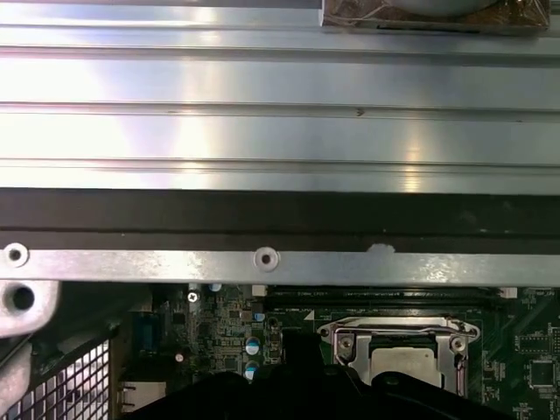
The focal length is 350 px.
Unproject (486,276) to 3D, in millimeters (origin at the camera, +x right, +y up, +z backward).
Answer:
(42, -13, -70)

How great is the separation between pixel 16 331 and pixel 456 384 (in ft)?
0.75

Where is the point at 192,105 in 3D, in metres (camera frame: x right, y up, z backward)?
(-0.061, 0.077, -0.246)

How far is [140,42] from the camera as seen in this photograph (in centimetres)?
24.4

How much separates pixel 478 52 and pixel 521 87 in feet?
0.13

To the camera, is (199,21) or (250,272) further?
(199,21)

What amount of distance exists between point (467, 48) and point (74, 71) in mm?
282

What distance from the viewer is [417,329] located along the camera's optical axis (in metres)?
0.21

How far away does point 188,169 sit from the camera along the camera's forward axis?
0.25 metres

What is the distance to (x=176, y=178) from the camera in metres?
0.25

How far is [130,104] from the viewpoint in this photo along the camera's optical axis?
245 millimetres

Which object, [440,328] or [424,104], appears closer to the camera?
[440,328]

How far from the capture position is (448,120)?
0.819 ft

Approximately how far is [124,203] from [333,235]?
42 mm

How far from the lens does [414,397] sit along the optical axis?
10.0 cm

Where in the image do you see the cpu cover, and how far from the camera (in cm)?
(395, 332), 21.3 cm

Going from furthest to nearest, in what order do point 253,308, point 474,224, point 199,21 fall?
1. point 199,21
2. point 253,308
3. point 474,224

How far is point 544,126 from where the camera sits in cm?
24.9
